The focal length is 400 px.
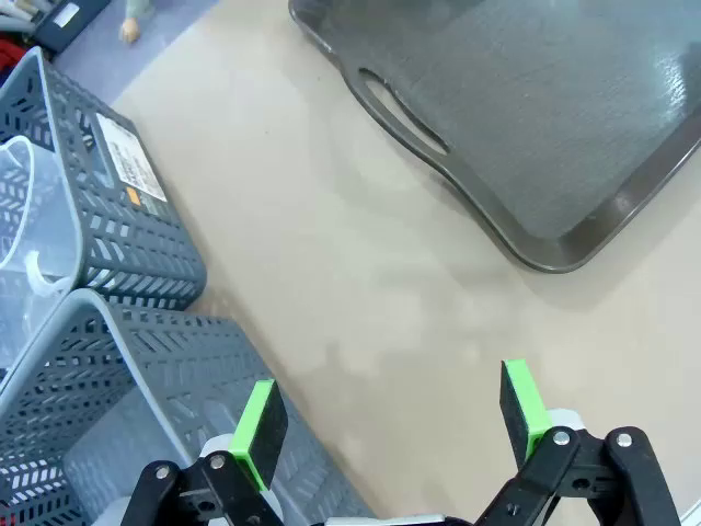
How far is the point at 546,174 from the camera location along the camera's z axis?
0.227 m

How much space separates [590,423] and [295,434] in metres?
0.189

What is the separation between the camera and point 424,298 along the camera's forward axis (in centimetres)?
24.3

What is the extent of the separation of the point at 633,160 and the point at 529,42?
11.1 centimetres

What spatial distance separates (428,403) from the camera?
0.775ft

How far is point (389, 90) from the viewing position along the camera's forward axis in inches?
10.01

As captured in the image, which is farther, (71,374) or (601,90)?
(601,90)

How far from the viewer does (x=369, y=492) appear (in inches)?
9.41

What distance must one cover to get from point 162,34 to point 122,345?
2028mm

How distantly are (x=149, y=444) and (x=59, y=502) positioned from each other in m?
0.161

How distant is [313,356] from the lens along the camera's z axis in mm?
256

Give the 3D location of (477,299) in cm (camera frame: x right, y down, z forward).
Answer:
(7.6, 1.9, 23.6)

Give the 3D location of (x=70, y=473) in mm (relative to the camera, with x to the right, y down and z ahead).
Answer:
(-292, 211, 296)

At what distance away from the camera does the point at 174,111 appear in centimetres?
30.6

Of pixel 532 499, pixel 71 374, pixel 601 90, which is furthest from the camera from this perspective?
pixel 601 90

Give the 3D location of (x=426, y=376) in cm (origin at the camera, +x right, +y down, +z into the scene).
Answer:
(4.5, 6.6, 23.8)

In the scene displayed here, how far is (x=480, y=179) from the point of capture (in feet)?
0.767

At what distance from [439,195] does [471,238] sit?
0.034 m

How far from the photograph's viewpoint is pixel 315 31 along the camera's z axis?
0.250 meters

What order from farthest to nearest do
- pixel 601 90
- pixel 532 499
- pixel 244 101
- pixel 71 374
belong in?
pixel 244 101
pixel 601 90
pixel 71 374
pixel 532 499

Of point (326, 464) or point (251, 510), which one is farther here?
point (326, 464)

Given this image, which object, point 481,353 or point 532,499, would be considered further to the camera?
point 481,353

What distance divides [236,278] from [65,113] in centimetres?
17.1
